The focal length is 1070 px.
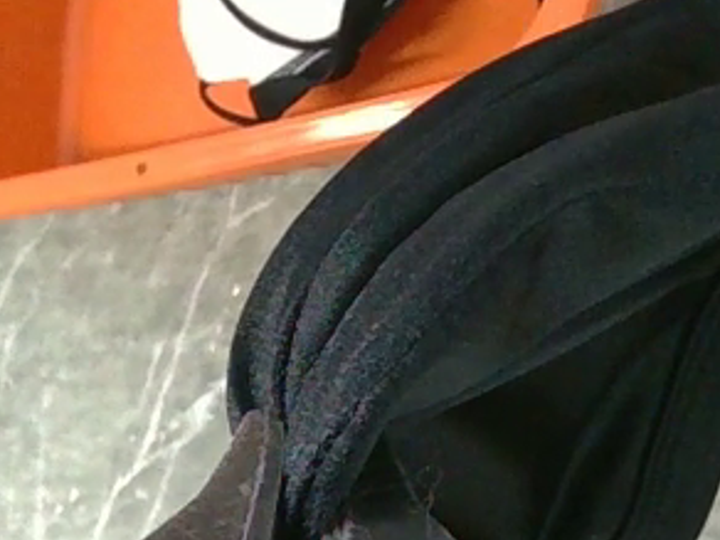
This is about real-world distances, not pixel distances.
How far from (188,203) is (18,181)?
11.0cm

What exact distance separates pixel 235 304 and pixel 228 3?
14.4 centimetres

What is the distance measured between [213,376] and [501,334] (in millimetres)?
417

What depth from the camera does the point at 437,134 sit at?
14.1 centimetres

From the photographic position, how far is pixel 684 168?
0.132 metres

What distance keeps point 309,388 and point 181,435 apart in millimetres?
430

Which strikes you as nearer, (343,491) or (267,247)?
(343,491)

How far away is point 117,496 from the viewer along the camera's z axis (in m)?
0.547

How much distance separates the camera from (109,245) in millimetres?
586

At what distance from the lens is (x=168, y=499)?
529 millimetres

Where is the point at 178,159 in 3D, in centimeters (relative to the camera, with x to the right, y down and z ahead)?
(-7.1, -4.3, 42.2)

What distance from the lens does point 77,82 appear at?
61.4cm

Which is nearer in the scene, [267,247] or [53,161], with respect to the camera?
[267,247]

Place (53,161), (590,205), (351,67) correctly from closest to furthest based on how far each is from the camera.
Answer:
1. (590,205)
2. (351,67)
3. (53,161)

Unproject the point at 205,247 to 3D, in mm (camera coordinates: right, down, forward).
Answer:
(-79, -11, 549)

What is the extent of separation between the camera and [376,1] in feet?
1.472

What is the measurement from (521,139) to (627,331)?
0.112 feet

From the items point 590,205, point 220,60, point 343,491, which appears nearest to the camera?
point 343,491

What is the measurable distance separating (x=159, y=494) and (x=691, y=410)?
0.408 m

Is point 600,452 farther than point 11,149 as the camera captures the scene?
No

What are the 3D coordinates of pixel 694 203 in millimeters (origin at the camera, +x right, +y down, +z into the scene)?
(42, -8, 133)

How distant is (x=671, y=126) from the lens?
0.133 metres

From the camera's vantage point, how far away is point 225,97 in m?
0.508
